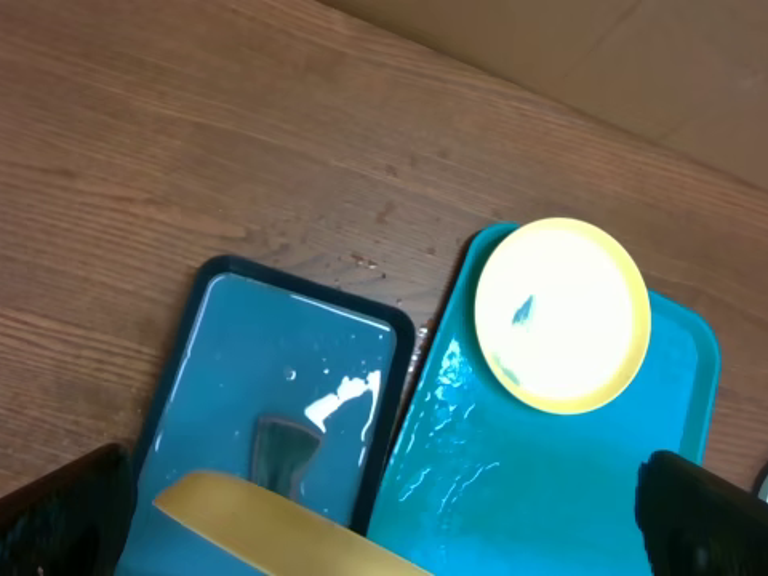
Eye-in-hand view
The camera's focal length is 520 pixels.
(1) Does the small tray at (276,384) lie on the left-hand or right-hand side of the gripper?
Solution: left
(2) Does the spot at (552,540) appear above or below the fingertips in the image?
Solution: below
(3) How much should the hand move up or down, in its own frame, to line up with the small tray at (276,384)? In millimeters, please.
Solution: down: 194 millimeters
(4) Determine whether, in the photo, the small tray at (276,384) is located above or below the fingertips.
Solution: above
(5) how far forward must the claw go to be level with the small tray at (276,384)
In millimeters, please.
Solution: 288 millimeters
